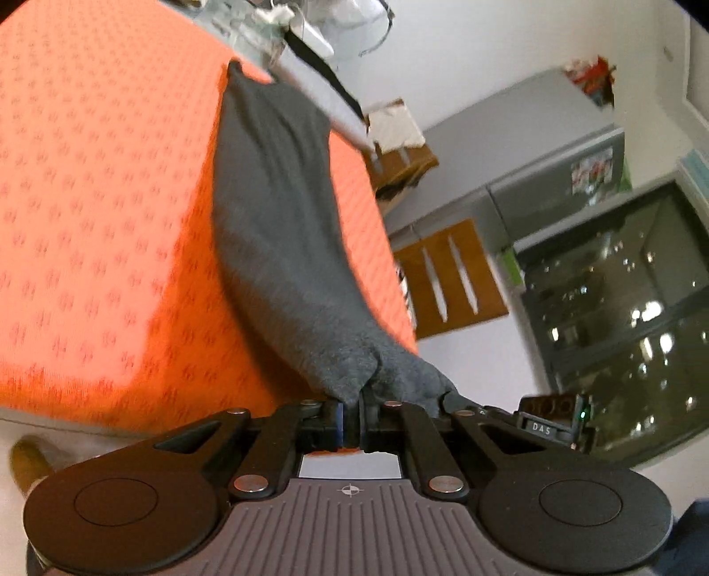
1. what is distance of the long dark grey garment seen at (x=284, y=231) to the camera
The camera is 31.3 cm from the long dark grey garment seen at (x=284, y=231).
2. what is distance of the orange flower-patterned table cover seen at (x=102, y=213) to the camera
The camera is 17.1 cm from the orange flower-patterned table cover seen at (x=102, y=213).
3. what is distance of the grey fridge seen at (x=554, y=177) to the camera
The camera is 115.9 cm from the grey fridge seen at (x=554, y=177).
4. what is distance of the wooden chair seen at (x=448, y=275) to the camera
The camera is 118.2 cm from the wooden chair seen at (x=448, y=275).
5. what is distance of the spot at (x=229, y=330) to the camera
The camera is 23.7 cm from the spot at (x=229, y=330).
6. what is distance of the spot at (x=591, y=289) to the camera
The camera is 154.0 cm from the spot at (x=591, y=289).
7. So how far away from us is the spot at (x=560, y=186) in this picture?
121.2 cm or so.
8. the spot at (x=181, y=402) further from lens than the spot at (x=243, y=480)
yes
